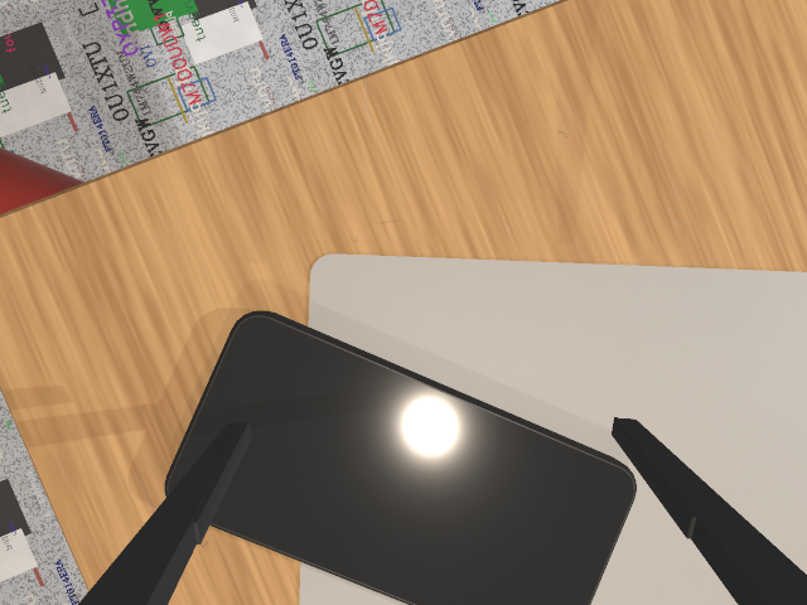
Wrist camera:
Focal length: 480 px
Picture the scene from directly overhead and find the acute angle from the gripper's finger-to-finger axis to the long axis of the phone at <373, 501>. Approx. 24°
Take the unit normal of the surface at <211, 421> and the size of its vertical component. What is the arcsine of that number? Approx. 90°
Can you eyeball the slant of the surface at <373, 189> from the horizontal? Approx. 0°
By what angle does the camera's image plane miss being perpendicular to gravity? Approx. 3°
